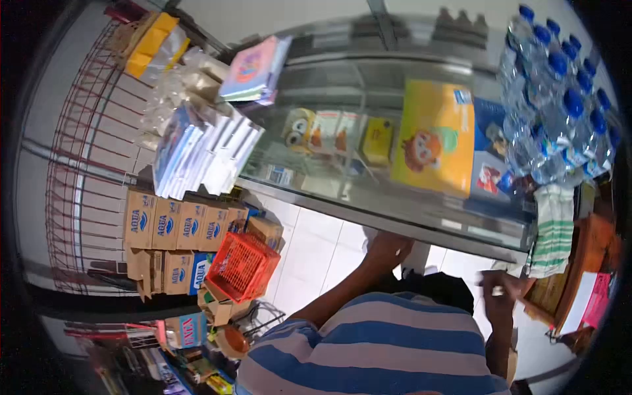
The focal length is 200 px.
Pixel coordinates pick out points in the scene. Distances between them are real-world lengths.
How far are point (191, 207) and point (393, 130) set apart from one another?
1.316m

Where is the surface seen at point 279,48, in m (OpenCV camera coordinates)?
(-0.115, -0.412, 0.485)

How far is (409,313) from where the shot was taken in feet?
0.823

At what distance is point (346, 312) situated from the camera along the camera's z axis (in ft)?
0.923

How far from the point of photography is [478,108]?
1.193 feet

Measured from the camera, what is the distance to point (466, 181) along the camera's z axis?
0.371m

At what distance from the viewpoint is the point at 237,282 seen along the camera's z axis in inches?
58.40

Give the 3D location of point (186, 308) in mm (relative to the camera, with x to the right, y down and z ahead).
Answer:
(-1117, 1019, 1222)

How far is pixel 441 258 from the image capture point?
3.683 ft

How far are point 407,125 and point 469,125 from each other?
0.553 feet

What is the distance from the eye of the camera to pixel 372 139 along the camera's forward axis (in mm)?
590

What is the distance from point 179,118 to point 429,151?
0.628 m

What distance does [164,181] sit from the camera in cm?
39.1

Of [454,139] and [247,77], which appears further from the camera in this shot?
[247,77]

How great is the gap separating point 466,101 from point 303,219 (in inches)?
57.53

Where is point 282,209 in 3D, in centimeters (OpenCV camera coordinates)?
(-32.4, 18.9, 181.4)

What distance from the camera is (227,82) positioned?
50.8 cm

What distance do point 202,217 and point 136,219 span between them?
0.517 m

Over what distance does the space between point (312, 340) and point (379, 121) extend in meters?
0.591
